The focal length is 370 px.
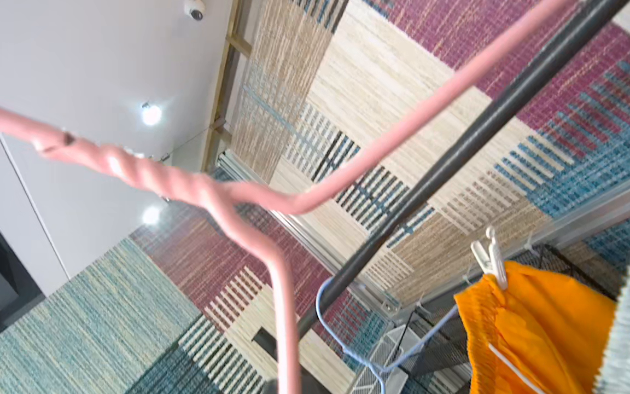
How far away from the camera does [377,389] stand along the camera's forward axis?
0.715 meters

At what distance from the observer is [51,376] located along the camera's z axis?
22.96 inches

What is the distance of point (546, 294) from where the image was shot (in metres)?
0.454

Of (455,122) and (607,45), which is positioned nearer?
(607,45)

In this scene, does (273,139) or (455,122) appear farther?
(273,139)

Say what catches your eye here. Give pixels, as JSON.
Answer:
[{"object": "pink hanger", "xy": [167, 174]}]

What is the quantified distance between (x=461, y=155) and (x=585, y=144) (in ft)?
1.053

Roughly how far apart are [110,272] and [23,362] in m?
0.186

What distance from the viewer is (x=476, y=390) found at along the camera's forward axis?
0.364m

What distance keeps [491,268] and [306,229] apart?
481 mm

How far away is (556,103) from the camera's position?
0.472 metres

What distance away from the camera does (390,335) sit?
31.47 inches

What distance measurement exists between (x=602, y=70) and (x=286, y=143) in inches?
19.73

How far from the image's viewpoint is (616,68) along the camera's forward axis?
42.5 centimetres

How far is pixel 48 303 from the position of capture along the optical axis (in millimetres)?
628

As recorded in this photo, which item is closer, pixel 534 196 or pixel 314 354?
pixel 534 196

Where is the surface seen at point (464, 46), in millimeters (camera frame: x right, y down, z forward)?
(186, -178, 482)

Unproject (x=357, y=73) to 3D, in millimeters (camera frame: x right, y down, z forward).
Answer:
(63, -179, 578)
